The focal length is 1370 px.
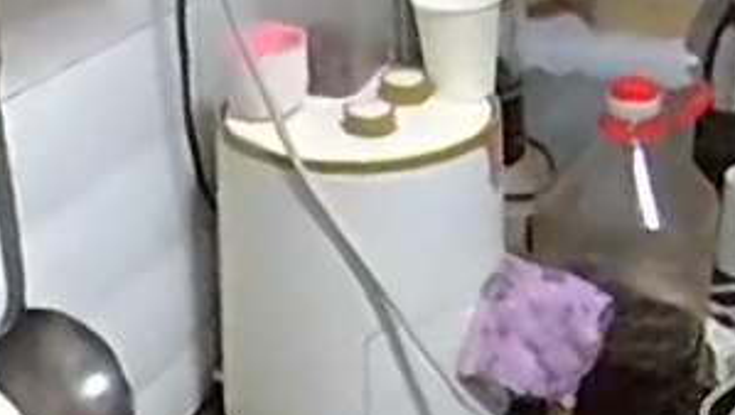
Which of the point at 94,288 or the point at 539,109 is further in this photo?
the point at 539,109

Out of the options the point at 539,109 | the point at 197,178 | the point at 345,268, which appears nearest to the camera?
the point at 345,268

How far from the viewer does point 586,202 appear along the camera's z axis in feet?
4.27

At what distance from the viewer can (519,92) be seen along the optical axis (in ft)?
4.82

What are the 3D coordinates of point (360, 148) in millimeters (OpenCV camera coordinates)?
(-6, -47, 1085)

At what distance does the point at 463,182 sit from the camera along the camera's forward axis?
1.11 meters

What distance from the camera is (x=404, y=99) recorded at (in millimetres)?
1187

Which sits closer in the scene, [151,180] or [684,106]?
[151,180]

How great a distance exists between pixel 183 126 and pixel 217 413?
10.58 inches

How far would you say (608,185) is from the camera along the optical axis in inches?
50.34

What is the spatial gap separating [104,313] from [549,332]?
38.1 cm

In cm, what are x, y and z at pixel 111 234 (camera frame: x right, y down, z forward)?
(-21.6, 2.3, 116.6)

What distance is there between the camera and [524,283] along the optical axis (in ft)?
3.76

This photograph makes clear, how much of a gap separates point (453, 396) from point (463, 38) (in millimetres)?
294

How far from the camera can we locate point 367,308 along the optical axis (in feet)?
3.58

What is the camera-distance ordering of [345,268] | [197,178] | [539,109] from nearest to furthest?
[345,268] < [197,178] < [539,109]

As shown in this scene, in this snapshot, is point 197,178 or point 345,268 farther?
point 197,178

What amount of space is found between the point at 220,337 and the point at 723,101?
110.6 cm

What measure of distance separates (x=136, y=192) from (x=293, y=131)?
15.6 cm

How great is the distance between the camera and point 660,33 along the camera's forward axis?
5.308ft

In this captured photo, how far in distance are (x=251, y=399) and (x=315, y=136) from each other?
0.26 meters

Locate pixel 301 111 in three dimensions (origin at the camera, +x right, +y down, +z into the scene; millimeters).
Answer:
(-54, -78, 1110)

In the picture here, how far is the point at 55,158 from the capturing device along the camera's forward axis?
1.12 metres
